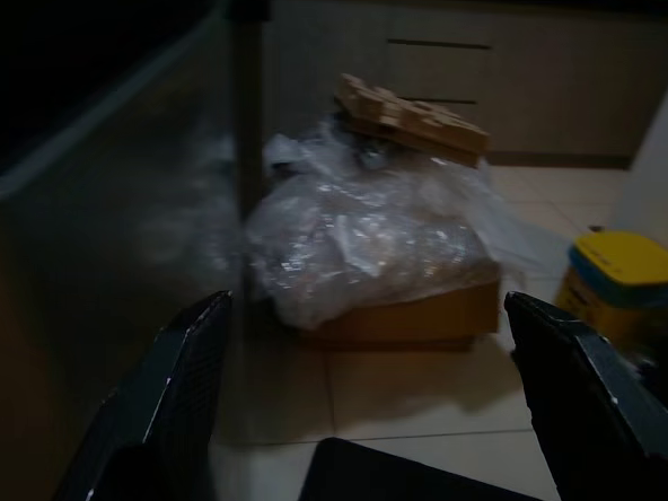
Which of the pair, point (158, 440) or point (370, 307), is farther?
point (370, 307)

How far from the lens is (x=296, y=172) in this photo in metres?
1.062

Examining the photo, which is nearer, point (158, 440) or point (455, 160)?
point (158, 440)

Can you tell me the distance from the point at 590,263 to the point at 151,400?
4.414 feet

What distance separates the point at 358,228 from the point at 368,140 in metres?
0.220

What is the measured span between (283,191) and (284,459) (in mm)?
573

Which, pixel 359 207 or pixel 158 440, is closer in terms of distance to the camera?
pixel 158 440

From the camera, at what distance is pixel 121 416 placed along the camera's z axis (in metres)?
0.067

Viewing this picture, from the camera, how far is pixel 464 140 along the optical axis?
106.4 centimetres

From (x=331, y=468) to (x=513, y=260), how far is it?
617 mm

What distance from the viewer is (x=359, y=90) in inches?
41.30

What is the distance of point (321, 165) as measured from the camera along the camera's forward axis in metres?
1.005

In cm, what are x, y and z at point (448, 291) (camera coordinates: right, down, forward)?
(26.3, 9.4, 102.9)

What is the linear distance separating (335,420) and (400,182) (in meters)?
0.562

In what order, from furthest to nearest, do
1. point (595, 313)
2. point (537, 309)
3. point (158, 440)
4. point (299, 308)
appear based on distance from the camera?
point (595, 313) → point (299, 308) → point (537, 309) → point (158, 440)

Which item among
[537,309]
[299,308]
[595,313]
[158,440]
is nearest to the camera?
[158,440]

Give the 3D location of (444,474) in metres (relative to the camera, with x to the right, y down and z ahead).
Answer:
(0.232, 0.471, 0.938)

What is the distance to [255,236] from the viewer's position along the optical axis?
937 mm

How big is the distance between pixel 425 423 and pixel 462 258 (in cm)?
39.4

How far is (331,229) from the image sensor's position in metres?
0.932

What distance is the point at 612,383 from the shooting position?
0.234 ft

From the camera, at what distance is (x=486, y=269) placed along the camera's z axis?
1.024m

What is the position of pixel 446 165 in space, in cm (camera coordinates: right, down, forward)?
(26.6, -20.1, 106.3)
